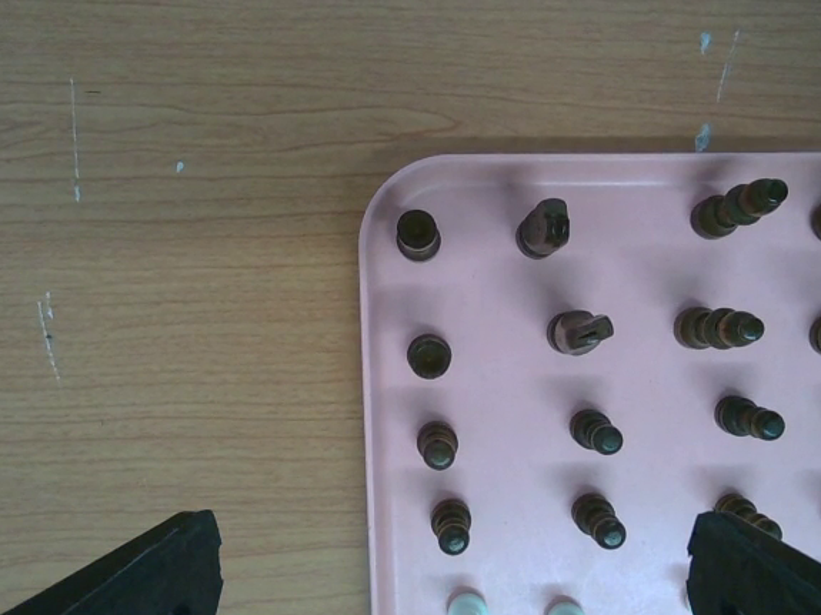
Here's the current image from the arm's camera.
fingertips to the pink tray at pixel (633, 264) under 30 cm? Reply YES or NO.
YES
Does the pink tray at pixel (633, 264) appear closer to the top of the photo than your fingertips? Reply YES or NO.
YES
